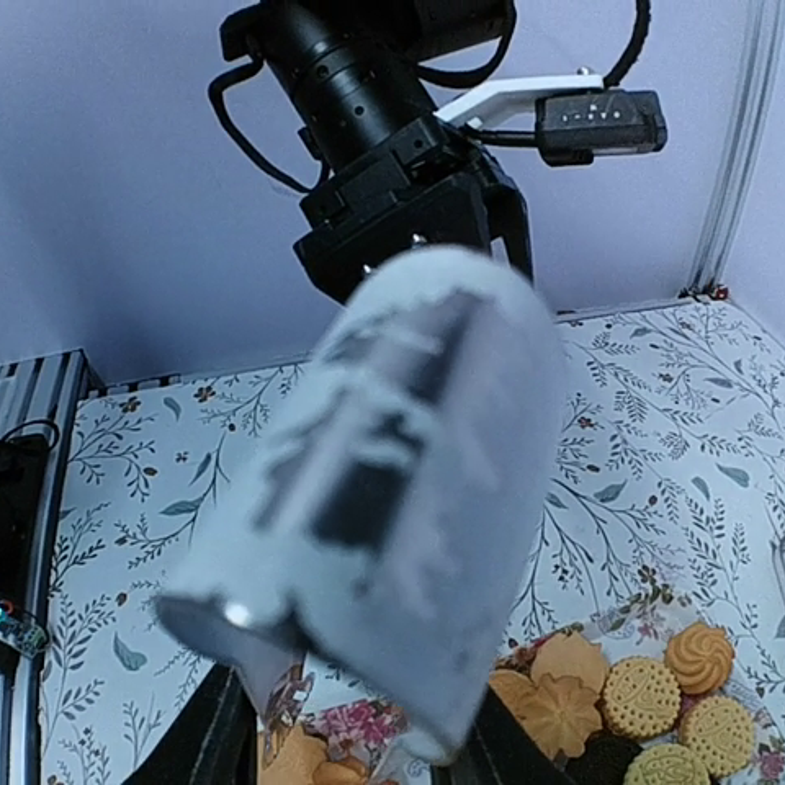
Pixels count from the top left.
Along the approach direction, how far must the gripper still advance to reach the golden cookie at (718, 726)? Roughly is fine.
Roughly 48 mm ahead of the tips.
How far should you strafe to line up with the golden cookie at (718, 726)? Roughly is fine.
Roughly 199 mm to the right.
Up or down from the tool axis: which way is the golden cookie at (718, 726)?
It's down.
